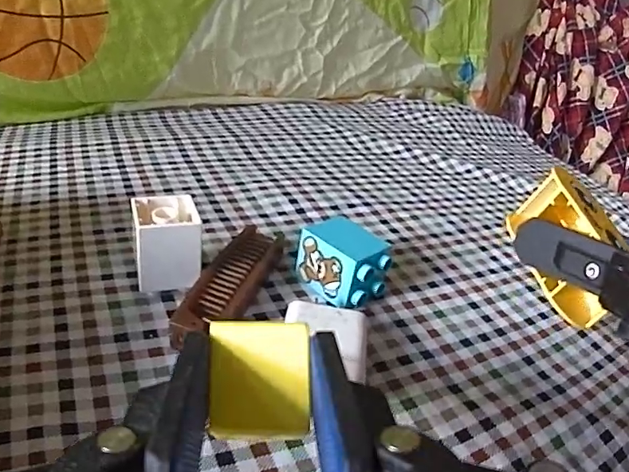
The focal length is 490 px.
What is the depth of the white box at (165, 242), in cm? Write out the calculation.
True span ≈ 3.1 cm
Edge pixels: (136, 245), (201, 239)
Apparent span = sqrt((201 - 136)^2 + (245 - 239)^2) = 65 px
Distance = focal length * true span / apparent span = 490 * 3.1 / 65 = 23.4 cm
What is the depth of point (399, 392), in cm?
19.8
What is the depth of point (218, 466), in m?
0.160
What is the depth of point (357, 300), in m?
0.242
